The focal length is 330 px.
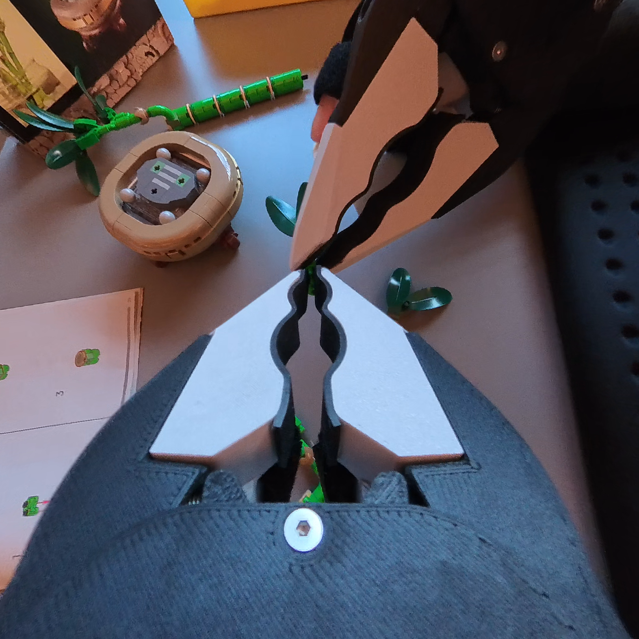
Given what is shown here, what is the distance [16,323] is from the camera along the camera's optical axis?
10.36 inches

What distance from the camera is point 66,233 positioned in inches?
11.22

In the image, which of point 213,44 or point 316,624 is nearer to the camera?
point 316,624

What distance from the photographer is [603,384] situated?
191 millimetres

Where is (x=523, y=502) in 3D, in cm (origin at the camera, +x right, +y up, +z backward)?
(3.6, -3.2, -6.0)

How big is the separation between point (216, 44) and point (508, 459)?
1.475ft

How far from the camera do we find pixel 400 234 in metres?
0.153

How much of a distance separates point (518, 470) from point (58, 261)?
1.142ft

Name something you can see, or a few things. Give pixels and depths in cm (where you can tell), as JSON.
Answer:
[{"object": "tan pot", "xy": [170, 195], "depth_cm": 21.8}, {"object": "open booklet", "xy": [29, 376], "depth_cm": 24.8}, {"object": "sprig", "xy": [310, 280]}, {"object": "green bamboo stalk", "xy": [219, 102], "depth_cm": 29.1}]

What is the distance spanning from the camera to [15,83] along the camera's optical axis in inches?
10.15

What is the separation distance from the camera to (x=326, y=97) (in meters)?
0.137

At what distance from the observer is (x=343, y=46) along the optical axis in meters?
0.127

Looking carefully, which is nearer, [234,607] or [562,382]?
[234,607]

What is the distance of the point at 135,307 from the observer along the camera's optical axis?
25.4cm

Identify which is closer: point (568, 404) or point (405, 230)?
point (405, 230)

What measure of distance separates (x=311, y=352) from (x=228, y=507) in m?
0.178

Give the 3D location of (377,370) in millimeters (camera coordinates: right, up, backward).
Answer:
(15, -13, -85)

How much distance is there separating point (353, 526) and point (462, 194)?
0.474ft
